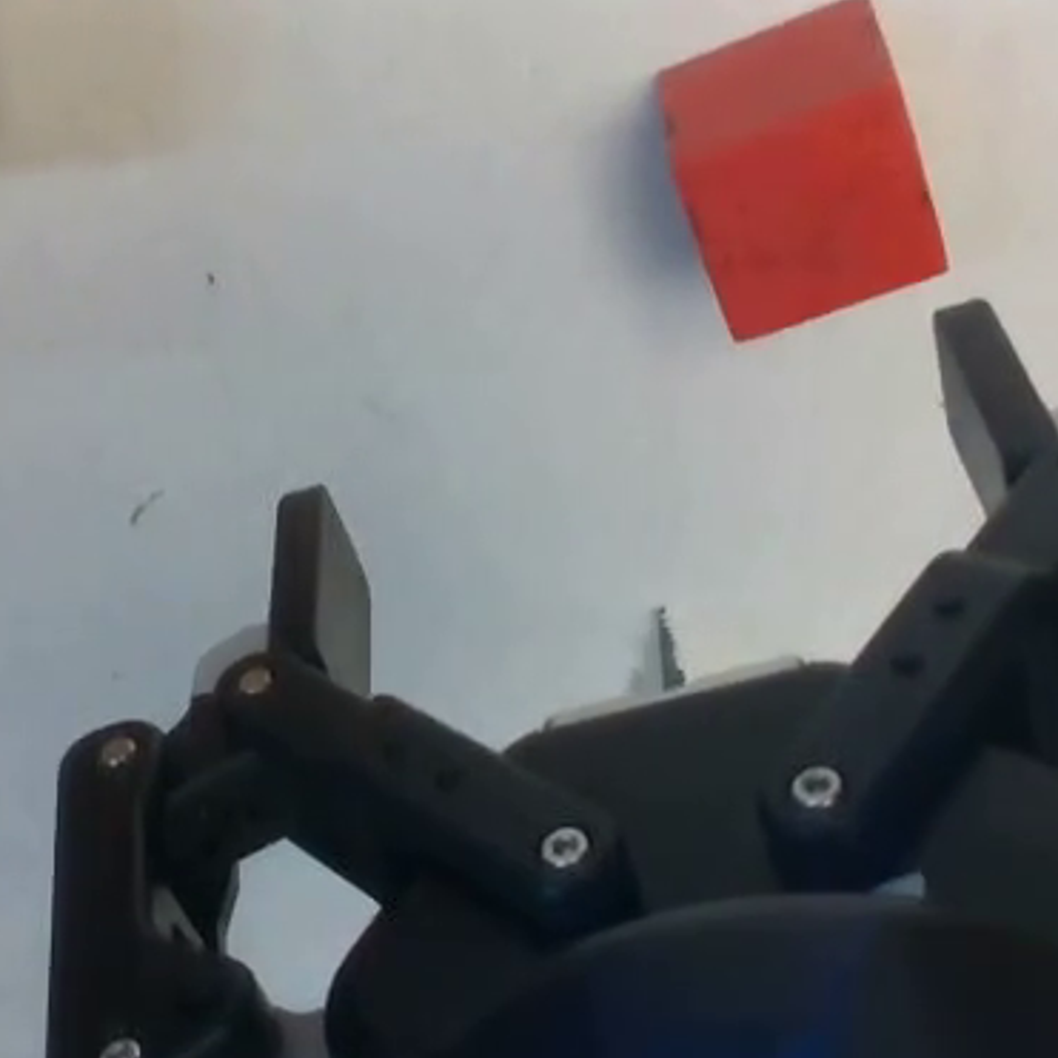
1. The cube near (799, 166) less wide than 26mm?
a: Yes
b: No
b
